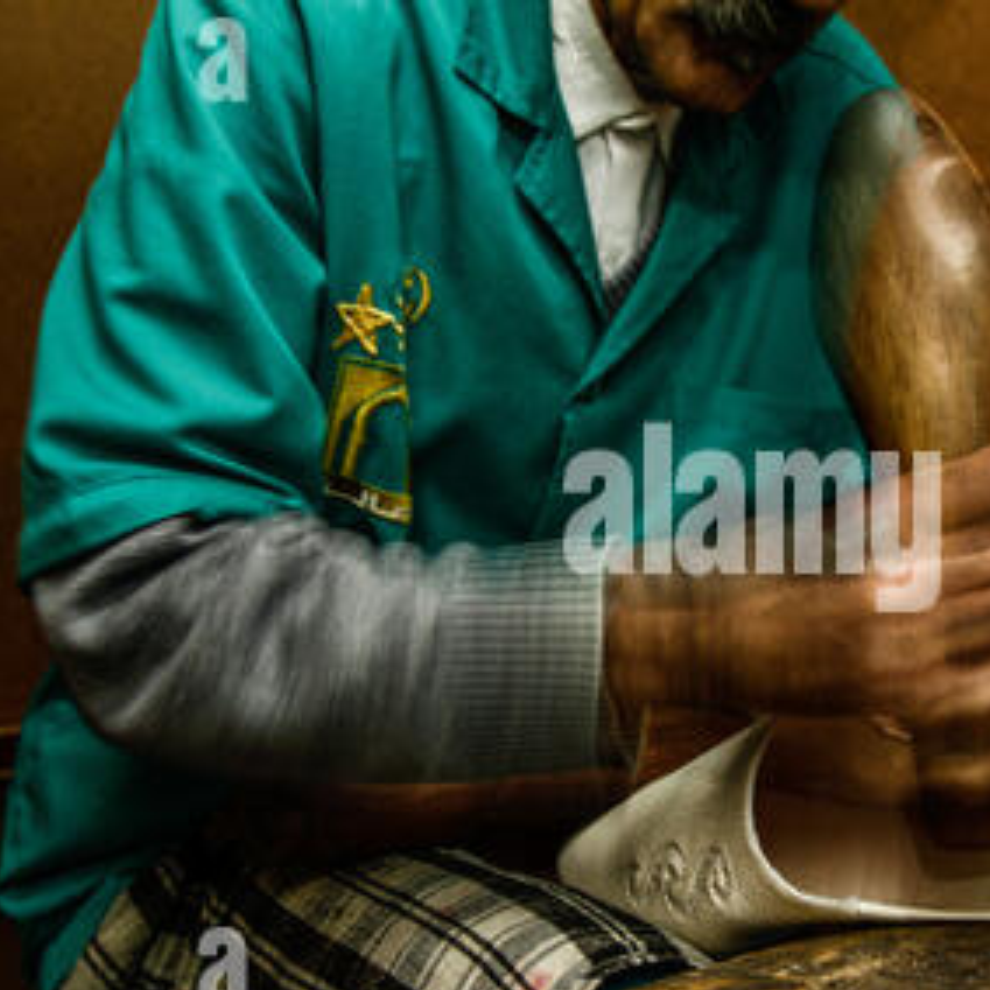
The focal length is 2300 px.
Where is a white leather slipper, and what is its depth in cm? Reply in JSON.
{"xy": [813, 862], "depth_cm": 99.1}
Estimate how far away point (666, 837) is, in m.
1.008
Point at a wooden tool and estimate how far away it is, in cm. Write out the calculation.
Position in the image: (907, 400)
Endpoints: (872, 799), (921, 106)
Span in the image = √((921 − 872)² + (799 − 106)²) = 695 px
True span ≈ 30.1 cm
Depth = focal length × true span ÷ span in the image = 2300 × 30.1 ÷ 695 = 99.6 cm
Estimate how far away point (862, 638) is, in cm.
93.6
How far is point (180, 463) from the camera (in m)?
0.941
